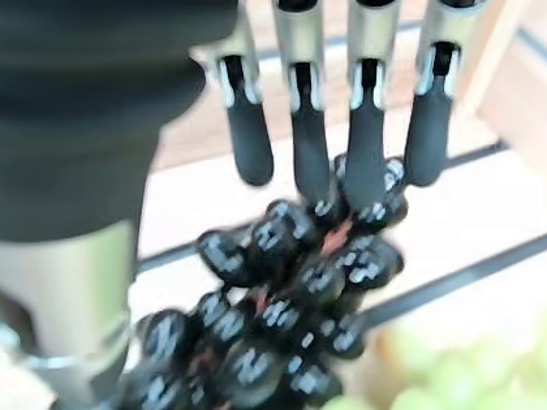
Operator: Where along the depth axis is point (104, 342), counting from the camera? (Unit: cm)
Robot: 8.4
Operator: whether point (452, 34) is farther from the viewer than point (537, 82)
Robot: No.
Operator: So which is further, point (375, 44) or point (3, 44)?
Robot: point (375, 44)
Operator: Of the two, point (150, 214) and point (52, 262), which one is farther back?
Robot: point (150, 214)
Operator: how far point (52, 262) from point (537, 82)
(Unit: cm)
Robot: 31.8
